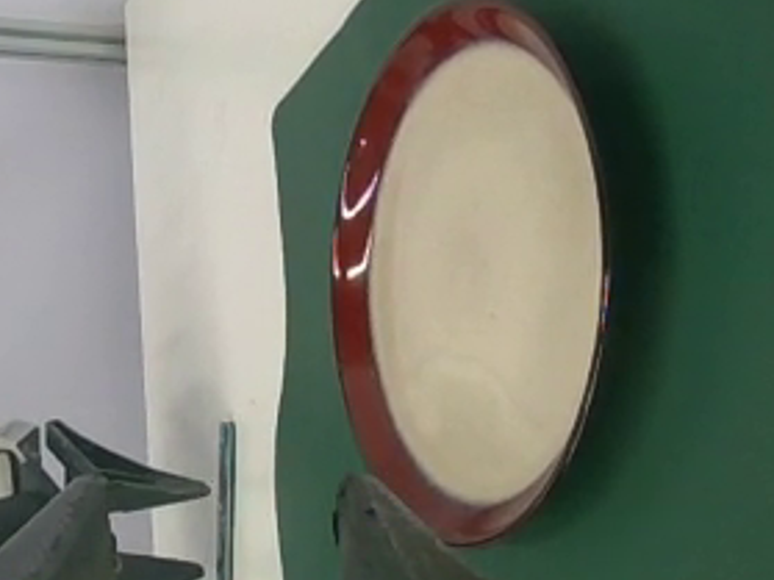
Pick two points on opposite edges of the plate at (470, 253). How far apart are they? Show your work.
Physical size ≈ 19.4 cm
Edge pixels: (468, 1), (468, 542)
Size in the image = 542 − 1 = 541 px
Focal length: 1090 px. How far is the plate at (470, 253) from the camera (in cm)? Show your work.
Distance = focal length × physical size ÷ size in the image = 1090 × 19.4 ÷ 541 = 39.1 cm
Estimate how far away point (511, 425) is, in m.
0.382
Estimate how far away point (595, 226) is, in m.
0.334
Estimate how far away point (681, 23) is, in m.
0.311
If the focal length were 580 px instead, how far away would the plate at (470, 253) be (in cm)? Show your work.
Distance = focal length × physical size ÷ size in the image = 580 × 19.4 ÷ 541 = 20.8 cm
